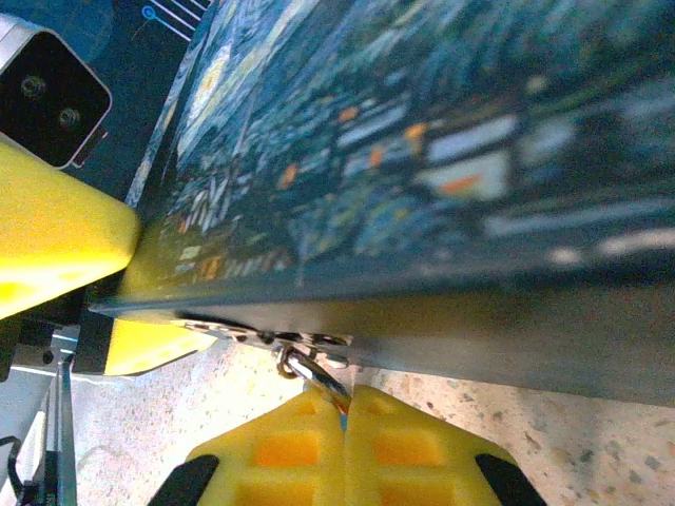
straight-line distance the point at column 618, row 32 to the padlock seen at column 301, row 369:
2.9 inches
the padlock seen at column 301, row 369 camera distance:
3.3 inches
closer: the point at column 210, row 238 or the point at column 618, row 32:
the point at column 618, row 32
